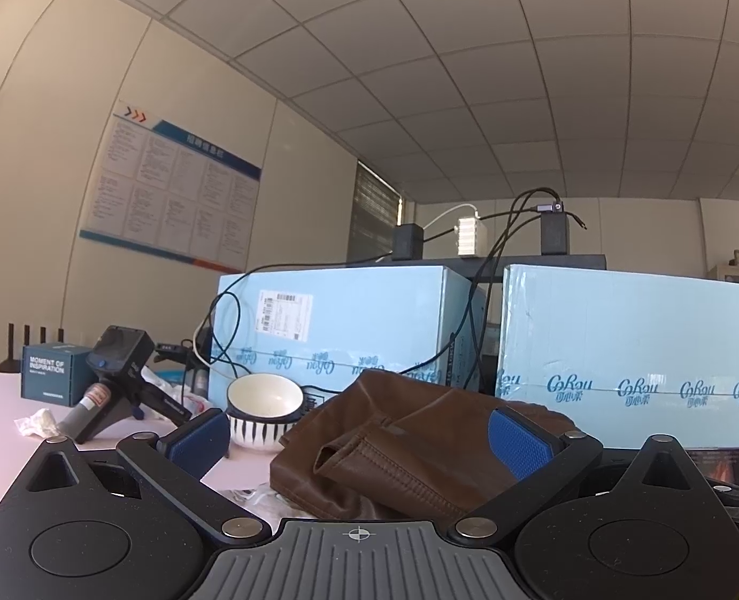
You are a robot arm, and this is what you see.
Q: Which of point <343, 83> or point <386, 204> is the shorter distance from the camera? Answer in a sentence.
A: Between point <343, 83> and point <386, 204>, the lens is nearest to point <343, 83>.
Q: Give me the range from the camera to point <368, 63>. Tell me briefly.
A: The camera depth at point <368, 63> is 2.27 metres.
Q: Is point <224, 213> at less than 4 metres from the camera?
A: Yes
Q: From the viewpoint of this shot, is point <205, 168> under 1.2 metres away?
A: No
